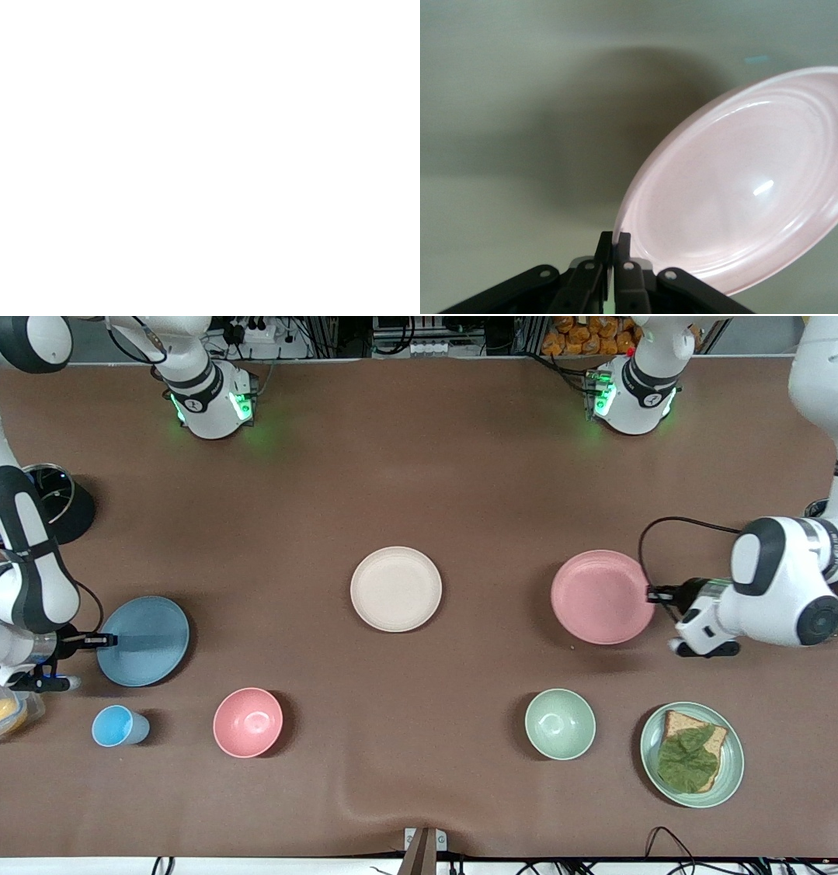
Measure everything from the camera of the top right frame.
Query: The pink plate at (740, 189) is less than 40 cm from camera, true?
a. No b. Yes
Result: b. Yes
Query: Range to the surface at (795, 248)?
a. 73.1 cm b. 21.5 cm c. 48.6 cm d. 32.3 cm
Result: b. 21.5 cm
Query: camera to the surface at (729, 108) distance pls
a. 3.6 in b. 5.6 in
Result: b. 5.6 in
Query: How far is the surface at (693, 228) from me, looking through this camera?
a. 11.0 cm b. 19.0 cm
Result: b. 19.0 cm
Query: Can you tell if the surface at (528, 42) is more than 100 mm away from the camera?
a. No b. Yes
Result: b. Yes
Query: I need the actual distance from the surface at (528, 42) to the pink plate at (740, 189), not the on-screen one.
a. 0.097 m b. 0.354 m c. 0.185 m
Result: c. 0.185 m
